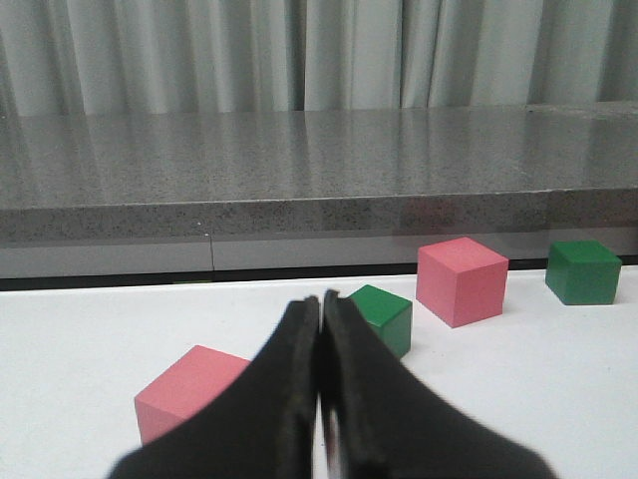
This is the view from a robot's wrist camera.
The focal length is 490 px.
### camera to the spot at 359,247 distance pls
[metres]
~0.553 m.

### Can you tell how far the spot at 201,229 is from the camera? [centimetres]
~53.5 cm.

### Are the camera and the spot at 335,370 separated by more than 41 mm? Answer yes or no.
Yes.

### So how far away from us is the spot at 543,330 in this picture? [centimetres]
~45.7 cm.

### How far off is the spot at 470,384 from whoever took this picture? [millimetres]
~393 mm.

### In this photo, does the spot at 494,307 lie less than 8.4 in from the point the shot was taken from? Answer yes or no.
No.

